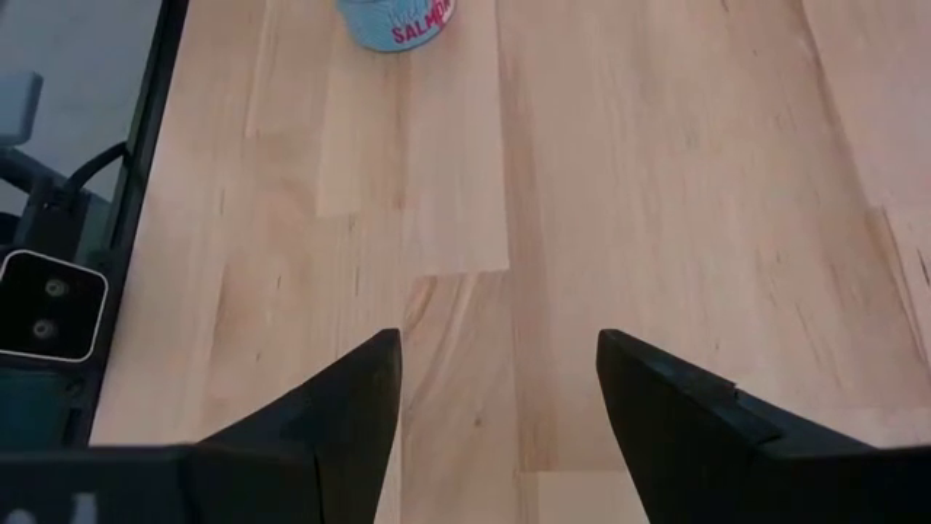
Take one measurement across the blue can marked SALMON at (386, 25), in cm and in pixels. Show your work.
Real span ≈ 4.9 cm
Edge pixels: (348, 25), (444, 25)
Span in the image = 444 − 348 = 96 px
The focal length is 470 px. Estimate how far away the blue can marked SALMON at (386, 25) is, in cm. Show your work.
Distance = focal length × real span / span in the image = 470 × 4.9 / 96 = 24.0 cm
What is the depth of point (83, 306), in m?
0.216
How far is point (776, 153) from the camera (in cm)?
19.2
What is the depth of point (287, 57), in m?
0.264
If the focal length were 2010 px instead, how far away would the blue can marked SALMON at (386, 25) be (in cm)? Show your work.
Distance = focal length × real span / span in the image = 2010 × 4.9 / 96 = 102.6 cm
